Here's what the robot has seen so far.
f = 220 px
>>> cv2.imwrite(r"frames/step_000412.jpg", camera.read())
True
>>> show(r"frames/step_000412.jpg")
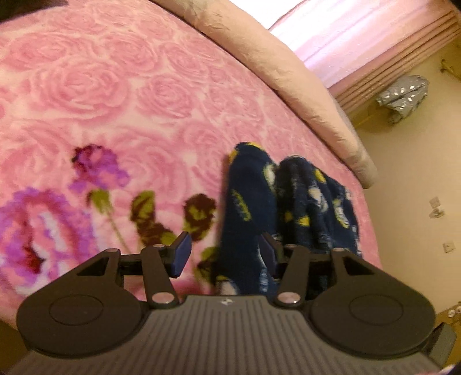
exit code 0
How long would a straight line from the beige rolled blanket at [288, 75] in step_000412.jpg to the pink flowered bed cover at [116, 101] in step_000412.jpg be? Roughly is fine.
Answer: around 26 in
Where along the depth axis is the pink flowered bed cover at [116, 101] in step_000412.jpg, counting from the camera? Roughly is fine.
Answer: around 9 in
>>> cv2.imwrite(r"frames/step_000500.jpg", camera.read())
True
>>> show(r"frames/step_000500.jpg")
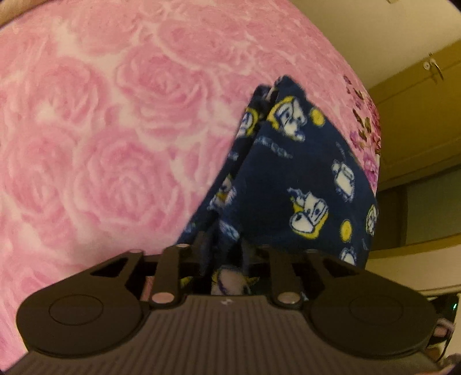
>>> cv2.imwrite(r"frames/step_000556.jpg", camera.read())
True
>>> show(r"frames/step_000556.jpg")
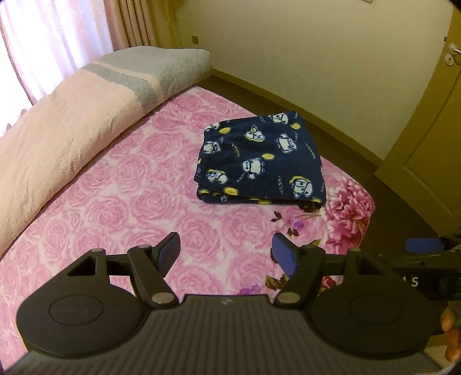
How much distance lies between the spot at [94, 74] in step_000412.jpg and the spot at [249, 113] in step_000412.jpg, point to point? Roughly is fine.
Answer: around 14 in
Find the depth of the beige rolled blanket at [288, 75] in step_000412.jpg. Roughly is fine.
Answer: around 27 in
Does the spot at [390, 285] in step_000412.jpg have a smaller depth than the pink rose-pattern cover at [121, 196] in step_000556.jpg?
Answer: yes
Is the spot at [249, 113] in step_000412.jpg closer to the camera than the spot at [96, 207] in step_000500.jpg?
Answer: no
